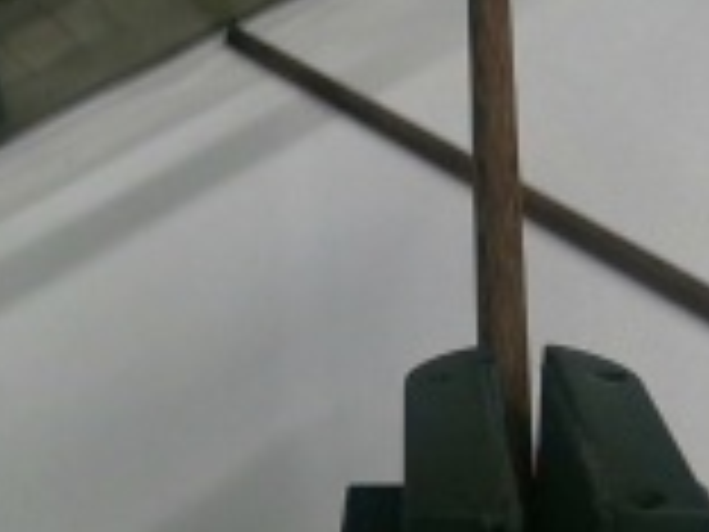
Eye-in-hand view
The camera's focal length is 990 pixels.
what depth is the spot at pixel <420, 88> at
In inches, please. The depth is 8.4 inches.
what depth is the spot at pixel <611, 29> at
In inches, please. Roughly 9.0 inches from the viewpoint.
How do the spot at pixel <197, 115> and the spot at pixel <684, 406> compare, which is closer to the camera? the spot at pixel <684, 406>
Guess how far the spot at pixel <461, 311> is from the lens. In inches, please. 7.2 inches from the camera.
